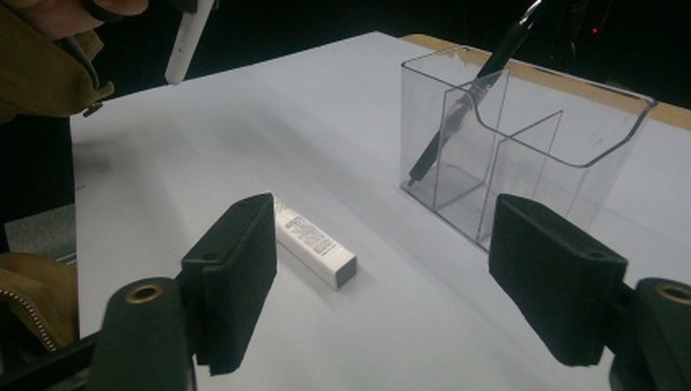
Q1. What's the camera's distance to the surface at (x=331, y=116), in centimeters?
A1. 40.4 centimeters

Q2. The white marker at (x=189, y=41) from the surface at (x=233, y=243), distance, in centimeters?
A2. 20.1 centimeters

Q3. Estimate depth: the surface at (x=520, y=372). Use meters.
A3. 0.173 meters

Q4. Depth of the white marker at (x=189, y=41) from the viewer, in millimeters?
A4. 223 millimeters

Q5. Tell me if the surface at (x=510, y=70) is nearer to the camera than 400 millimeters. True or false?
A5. true

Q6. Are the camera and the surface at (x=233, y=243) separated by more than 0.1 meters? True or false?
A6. false

